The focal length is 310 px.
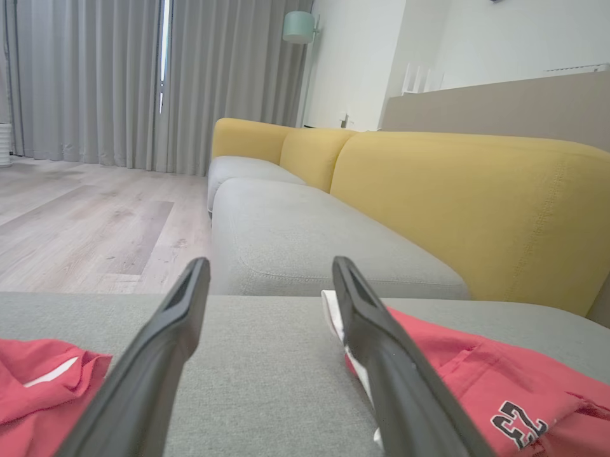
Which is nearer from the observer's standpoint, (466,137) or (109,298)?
(109,298)

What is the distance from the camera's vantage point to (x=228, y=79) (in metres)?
3.212

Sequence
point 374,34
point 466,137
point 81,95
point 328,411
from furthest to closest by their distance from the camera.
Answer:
point 81,95 > point 374,34 > point 466,137 > point 328,411

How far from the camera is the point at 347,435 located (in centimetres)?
22.1

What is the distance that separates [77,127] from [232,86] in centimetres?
163.2

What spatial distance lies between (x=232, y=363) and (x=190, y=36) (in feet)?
11.674

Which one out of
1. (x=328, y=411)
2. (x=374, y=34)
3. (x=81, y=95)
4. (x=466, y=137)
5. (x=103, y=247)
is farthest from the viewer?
(x=81, y=95)

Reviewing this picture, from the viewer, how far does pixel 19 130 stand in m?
2.703

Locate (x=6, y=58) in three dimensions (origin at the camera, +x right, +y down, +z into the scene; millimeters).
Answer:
(-2736, -1591, 2516)

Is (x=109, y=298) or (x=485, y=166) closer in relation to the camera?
(x=109, y=298)

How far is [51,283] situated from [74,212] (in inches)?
33.52

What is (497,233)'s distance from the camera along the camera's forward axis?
0.758 meters

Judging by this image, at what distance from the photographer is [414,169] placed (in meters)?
1.074

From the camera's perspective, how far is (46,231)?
1.290m

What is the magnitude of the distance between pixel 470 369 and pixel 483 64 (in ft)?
5.707

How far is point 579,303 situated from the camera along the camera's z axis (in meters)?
0.785

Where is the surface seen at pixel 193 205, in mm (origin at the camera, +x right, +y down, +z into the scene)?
(-801, -166, 2172)

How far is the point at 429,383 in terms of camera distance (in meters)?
0.065

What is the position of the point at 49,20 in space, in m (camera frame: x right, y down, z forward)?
(-2.325, -1.927, 2.578)

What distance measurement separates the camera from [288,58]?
10.923 feet

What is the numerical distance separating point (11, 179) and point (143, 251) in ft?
5.218

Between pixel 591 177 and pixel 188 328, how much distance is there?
2.865ft
